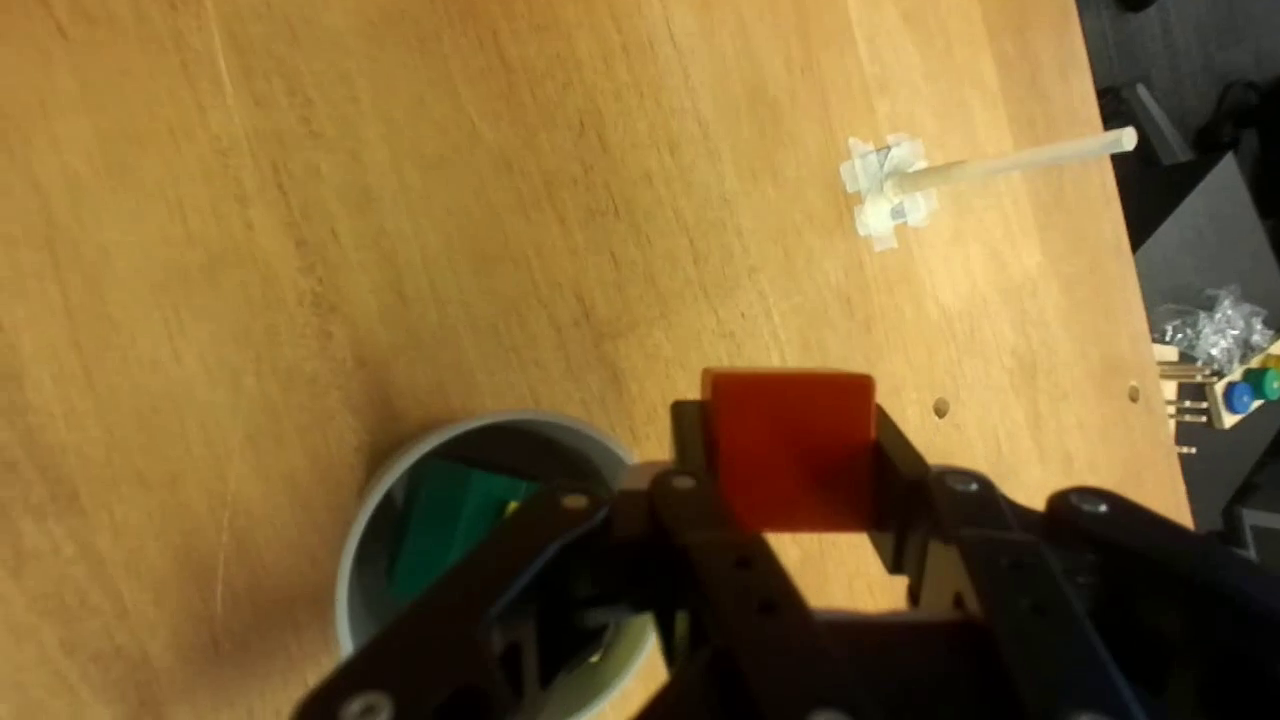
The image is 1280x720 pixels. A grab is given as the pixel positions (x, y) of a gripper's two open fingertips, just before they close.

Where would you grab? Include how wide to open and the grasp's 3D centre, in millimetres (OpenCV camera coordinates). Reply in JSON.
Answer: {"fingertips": [[994, 189], [1079, 126]], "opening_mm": 51, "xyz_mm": [136, -71, 252]}

